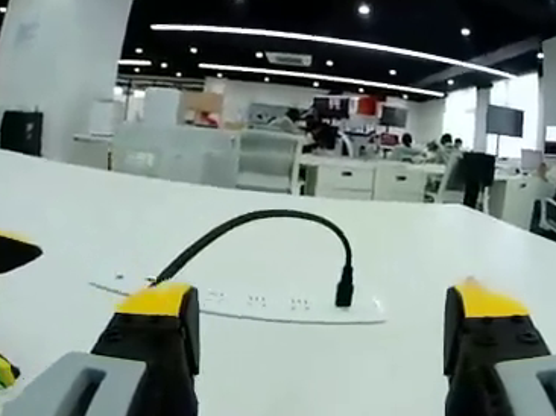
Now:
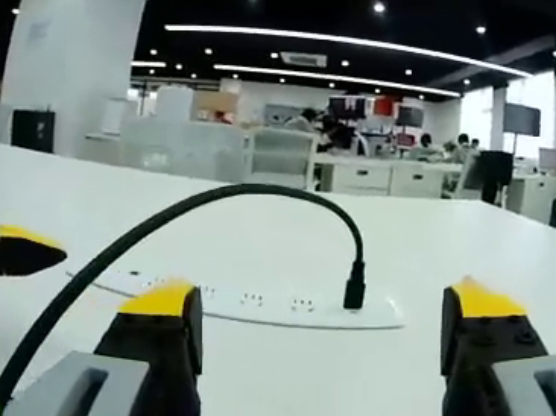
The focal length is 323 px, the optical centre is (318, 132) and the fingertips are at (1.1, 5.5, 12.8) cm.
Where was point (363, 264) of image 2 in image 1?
[352, 268]
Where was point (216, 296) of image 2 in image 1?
[224, 300]
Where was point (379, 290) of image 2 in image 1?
[366, 291]
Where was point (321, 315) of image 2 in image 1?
[315, 312]
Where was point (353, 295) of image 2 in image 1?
[343, 295]
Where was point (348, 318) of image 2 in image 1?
[338, 314]
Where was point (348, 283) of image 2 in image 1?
[339, 284]
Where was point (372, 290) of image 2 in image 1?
[360, 291]
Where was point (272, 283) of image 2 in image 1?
[267, 283]
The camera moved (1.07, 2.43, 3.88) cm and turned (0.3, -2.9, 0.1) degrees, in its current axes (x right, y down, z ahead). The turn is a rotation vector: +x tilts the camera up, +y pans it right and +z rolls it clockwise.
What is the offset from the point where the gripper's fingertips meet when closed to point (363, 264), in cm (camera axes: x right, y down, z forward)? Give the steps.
In image 1: (352, 268)
Lens distortion: small
Without the rotation = (352, 268) rotated by (-0.3, 2.9, -0.1) degrees = (369, 271)
Disparity in y = 271 - 264 = 7 px, too small to triangulate
Depth ~ 24.8 cm
Right of the camera ~ 3.8 cm
Down from the camera ~ 10.9 cm
Offset = (right, down, depth) - fingertips = (3.8, 10.9, 24.8) - (1.1, 5.5, 12.8) = (2.7, 5.4, 12.0) cm
Between the fingers? no
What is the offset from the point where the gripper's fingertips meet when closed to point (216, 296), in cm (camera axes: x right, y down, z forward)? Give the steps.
In image 1: (224, 300)
Lens distortion: large, but it has little effect on this depth
Without the rotation = (224, 300) rotated by (-0.3, 2.9, -0.1) degrees = (242, 300)
Disparity in x = 242 - 216 = 26 px
Pixels from centre = 242 - 318 = -76 px
Depth = (focal length * move right - pixels from centre * move ahead) / disparity = (323 * 1.07 - (-76) * 3.88) / 26 = (345.61 - (-294.88)) / 26 = 640.49 / 26 = 24.6 cm
Right of the camera ~ -8.9 cm
Down from the camera ~ 14.4 cm
Offset = (right, down, depth) - fingertips = (-8.9, 14.4, 24.6) - (1.1, 5.5, 12.8) = (-10.0, 8.9, 11.8) cm
Between the fingers? no
